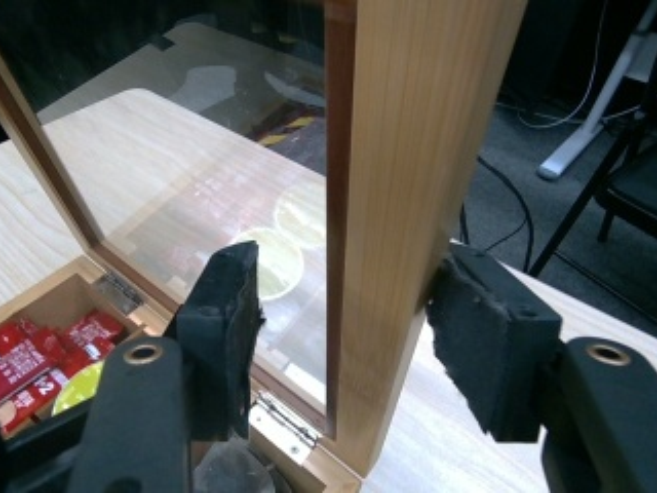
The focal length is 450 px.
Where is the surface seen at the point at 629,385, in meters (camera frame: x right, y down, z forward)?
(0.041, 0.019, 0.062)

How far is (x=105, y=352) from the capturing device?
25.9cm

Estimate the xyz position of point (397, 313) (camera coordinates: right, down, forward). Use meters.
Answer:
(0.014, 0.014, 0.092)

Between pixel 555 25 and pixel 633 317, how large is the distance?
94.3 cm

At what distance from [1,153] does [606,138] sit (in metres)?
2.00

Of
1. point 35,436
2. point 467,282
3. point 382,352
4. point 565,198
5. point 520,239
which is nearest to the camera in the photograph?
point 35,436

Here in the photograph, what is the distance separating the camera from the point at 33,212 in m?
0.43

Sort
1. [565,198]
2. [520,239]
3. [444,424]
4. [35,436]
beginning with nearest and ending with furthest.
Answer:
[35,436], [444,424], [520,239], [565,198]

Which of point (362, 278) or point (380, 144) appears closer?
point (380, 144)

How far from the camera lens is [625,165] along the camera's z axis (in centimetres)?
93.2

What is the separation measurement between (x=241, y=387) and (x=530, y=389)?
1.94 inches

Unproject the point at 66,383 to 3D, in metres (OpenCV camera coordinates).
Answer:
(-0.138, 0.072, 0.227)

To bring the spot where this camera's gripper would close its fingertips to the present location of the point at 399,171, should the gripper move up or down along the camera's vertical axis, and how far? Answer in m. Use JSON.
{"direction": "up", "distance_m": 0.020}

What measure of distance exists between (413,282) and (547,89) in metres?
1.79

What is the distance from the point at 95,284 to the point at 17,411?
0.09 metres

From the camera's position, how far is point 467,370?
85 mm

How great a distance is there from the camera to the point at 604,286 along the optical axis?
47.61 inches

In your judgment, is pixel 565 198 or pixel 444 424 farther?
pixel 565 198

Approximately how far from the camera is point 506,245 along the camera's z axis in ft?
4.46

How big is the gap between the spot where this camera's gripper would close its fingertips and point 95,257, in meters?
0.23

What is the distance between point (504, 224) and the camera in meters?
1.42

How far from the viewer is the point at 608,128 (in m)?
1.85

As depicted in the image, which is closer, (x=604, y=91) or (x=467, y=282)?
(x=467, y=282)

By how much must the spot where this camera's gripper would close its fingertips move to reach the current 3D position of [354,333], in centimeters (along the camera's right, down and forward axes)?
(0.3, 1.3, -0.3)

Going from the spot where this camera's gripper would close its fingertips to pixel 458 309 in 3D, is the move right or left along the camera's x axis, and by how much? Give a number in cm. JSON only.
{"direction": "right", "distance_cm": 2.2}

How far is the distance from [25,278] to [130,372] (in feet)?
1.27

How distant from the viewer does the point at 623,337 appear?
1.204 ft
